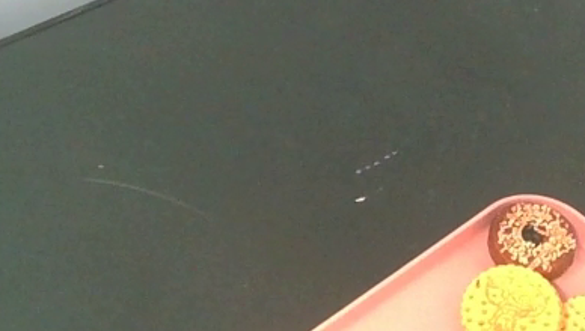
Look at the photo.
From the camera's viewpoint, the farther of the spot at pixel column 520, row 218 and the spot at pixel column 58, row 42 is the spot at pixel column 58, row 42.
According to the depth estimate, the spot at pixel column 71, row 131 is 0.432 metres from the camera.
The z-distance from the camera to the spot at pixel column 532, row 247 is 0.329 metres.
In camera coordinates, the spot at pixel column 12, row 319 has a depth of 0.348 metres.
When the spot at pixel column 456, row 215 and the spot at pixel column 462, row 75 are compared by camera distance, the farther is the spot at pixel column 462, row 75.
